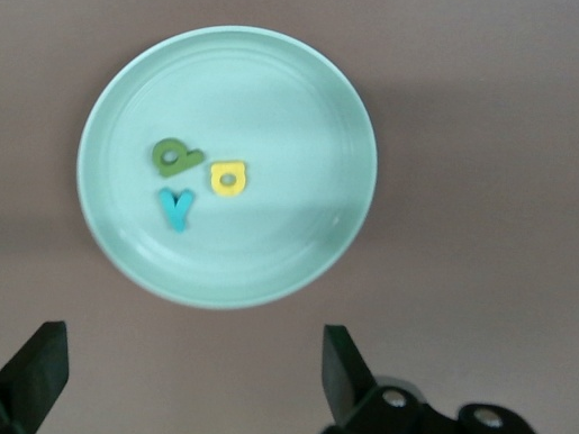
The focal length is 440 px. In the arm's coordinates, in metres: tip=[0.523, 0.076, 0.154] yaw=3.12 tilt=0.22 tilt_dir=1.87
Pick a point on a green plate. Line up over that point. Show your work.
Green plate: at (245, 95)
Where the gripper would land: (194, 189)
Gap right in the image: about 0.037 m
Gap up in the image: about 0.067 m
Image right, in the arm's axes = (cos(yaw), sin(yaw)) = (cos(3.12), sin(3.12)) = (-1.000, 0.022)
Image up, in the arm's axes = (-sin(yaw), cos(yaw)) = (-0.022, -1.000)
Move = gap right * image right + gap up * image up = 0.037 * (-1.000, 0.022) + 0.067 * (-0.022, -1.000) = (-0.038, -0.066) m
Goal = tip + move = (0.523, 0.076) + (-0.038, -0.066) = (0.485, 0.010) m
Distance to move = sqrt((-0.038)^2 + (-0.066)^2) = 0.076 m
Lined up already (within 0.02 m)? 0.076 >= 0.02, so no
